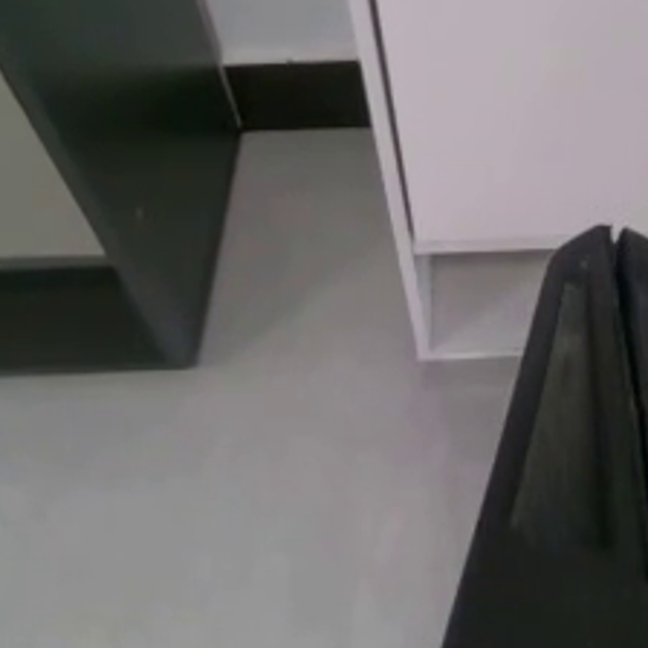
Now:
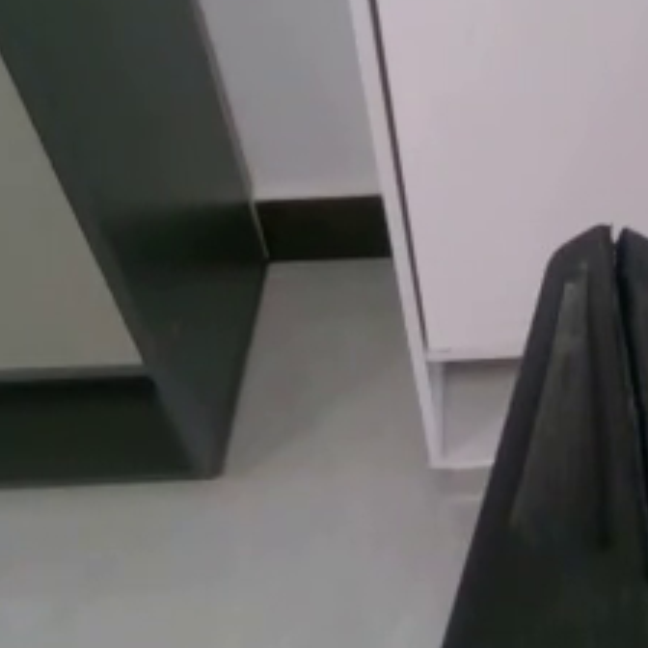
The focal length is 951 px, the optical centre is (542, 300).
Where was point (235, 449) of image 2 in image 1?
[211, 337]
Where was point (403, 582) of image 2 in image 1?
[391, 479]
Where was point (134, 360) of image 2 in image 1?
[96, 251]
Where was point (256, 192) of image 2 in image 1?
[224, 56]
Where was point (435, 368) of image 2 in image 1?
[423, 261]
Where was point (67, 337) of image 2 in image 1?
[22, 227]
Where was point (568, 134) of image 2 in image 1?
[574, 12]
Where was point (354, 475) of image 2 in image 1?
[338, 366]
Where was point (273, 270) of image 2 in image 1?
[247, 141]
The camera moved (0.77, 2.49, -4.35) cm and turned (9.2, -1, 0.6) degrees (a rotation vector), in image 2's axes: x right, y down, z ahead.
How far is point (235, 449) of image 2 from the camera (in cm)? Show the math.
Match in image 1: (211, 337)
Lens distortion: small
Without the rotation = (211, 337) rotated by (-9.2, 1, -0.6) degrees = (224, 495)
Shift in y = 495 - 449 = 46 px
Pixels from centre = 495 - 300 = 195 px
Depth = (focal length * move down - pixels from centre * move ahead) / shift = (951 * 2.49 - 195 * (-4.35)) / 46 = (2367.99 - (-848.25)) / 46 = 3216.24 / 46 = 69.9 cm
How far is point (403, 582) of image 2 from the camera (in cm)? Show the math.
Match in image 1: (391, 479)
Lens distortion: small
Without the rotation = (391, 479) rotated by (-9.2, 1, -0.6) degrees = (404, 644)
Shift in y = 644 - 582 = 62 px
Pixels from centre = 644 - 300 = 344 px
Depth = (focal length * move down - pixels from centre * move ahead) / shift = (951 * 2.49 - 344 * (-4.35)) / 62 = (2367.99 - (-1496.4)) / 62 = 3864.39 / 62 = 62.3 cm
